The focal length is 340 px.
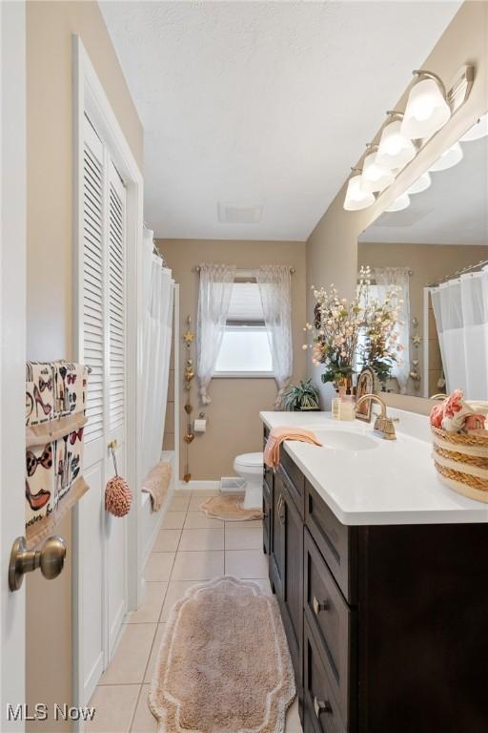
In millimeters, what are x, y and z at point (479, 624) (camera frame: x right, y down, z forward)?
(503, 550, 719)

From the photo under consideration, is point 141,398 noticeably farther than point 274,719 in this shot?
Yes

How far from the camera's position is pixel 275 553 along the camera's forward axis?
5.65 ft

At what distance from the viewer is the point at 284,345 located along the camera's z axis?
3381 millimetres

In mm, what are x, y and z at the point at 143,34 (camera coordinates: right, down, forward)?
(-403, -1328, 1353)

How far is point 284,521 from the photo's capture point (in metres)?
1.49

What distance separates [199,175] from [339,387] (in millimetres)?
1708

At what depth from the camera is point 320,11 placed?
1258 mm

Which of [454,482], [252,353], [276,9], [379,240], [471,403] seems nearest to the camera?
[454,482]

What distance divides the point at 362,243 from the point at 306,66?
89 cm

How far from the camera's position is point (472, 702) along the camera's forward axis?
72cm

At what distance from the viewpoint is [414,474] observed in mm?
975

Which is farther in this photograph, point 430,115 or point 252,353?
point 252,353

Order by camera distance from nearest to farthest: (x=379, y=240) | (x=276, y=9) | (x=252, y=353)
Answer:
(x=276, y=9), (x=379, y=240), (x=252, y=353)

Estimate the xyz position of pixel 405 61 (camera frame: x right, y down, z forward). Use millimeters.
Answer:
(692, -1304, 1444)

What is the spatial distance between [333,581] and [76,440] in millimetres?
709

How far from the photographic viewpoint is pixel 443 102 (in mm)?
1235

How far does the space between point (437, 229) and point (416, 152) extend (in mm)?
402

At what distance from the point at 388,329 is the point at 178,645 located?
1.77m

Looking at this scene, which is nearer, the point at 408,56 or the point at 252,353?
the point at 408,56

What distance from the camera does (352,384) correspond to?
2.16 meters

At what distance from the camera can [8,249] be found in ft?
1.45

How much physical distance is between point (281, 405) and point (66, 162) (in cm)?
274
